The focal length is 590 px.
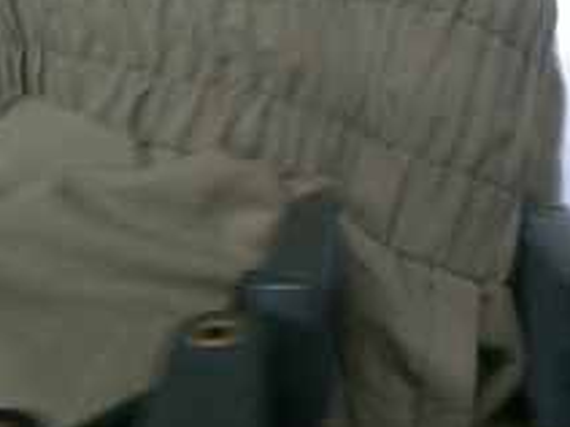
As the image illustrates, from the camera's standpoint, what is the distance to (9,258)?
175mm

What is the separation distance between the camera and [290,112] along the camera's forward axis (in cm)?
15.8

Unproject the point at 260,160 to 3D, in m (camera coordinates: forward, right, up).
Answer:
(0.167, -0.006, 0.015)

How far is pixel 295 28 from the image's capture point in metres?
0.149

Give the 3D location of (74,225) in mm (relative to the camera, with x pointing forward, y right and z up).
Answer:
(175, -58, -4)

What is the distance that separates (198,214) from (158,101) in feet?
0.121

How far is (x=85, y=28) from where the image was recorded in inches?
7.28

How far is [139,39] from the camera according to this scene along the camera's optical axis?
177 millimetres

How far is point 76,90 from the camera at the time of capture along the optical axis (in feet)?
0.629

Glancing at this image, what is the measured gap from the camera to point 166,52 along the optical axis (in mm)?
175

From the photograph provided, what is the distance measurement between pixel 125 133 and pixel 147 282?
49 millimetres

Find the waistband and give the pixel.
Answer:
[344,77]

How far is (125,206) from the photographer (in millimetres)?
173
